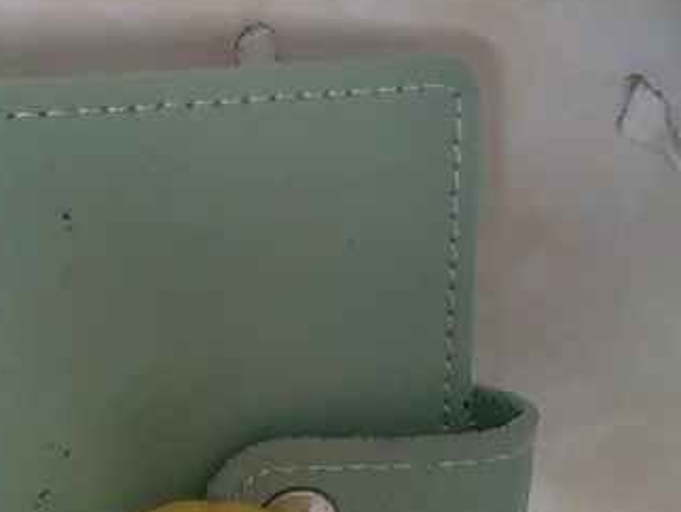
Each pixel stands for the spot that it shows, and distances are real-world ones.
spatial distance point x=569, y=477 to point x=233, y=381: 6 cm
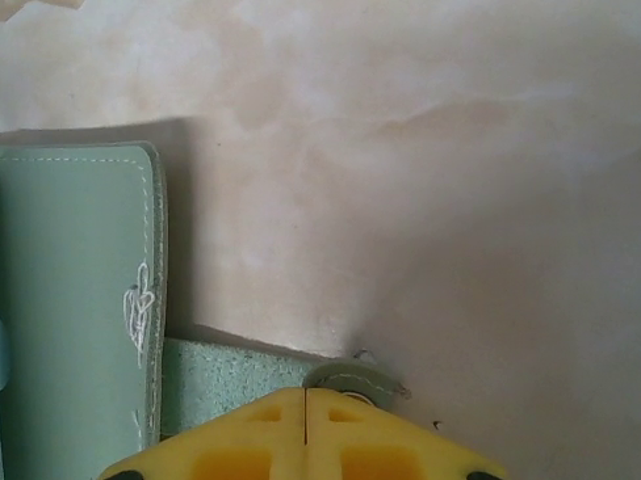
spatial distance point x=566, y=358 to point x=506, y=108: 4 cm
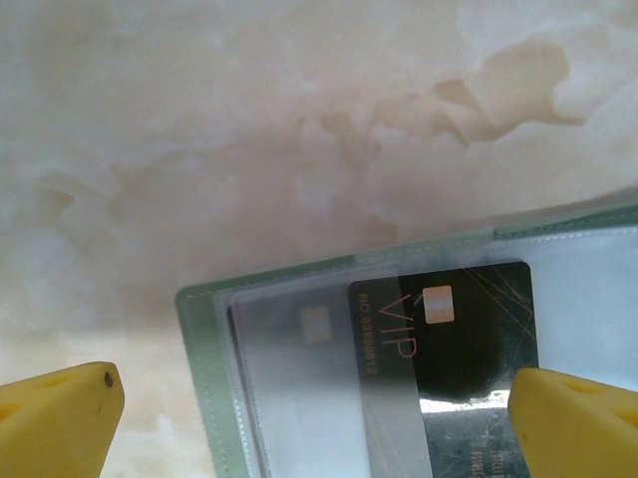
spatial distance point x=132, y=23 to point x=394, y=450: 16 cm
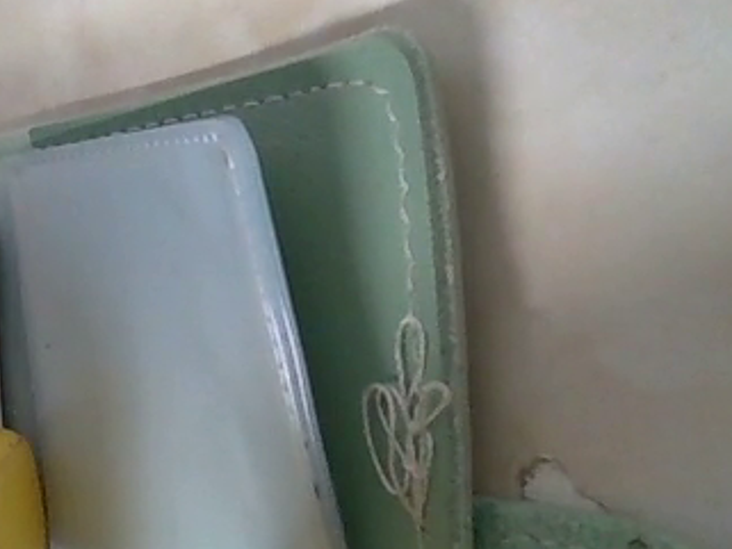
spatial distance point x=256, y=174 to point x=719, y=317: 4 cm
